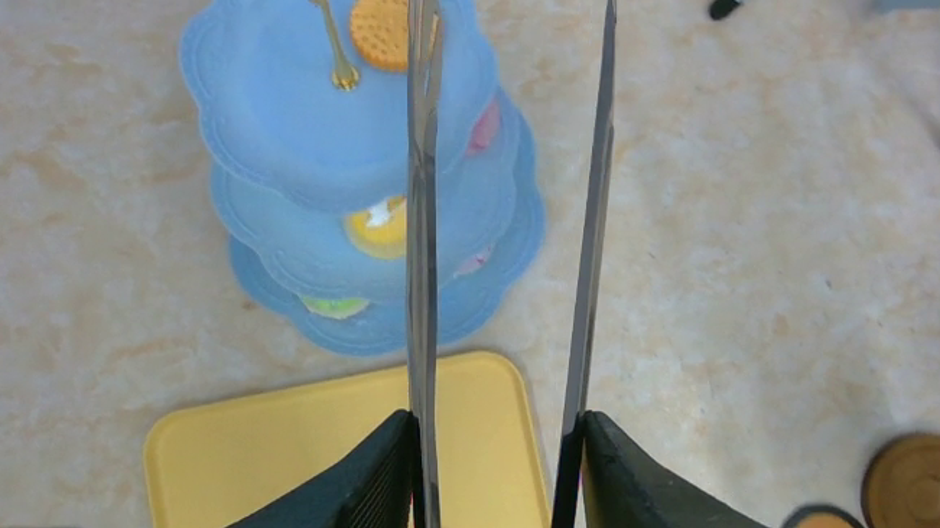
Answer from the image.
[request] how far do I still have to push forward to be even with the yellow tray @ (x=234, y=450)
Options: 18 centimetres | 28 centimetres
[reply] 18 centimetres
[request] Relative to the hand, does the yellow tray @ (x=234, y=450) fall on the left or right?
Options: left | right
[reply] left
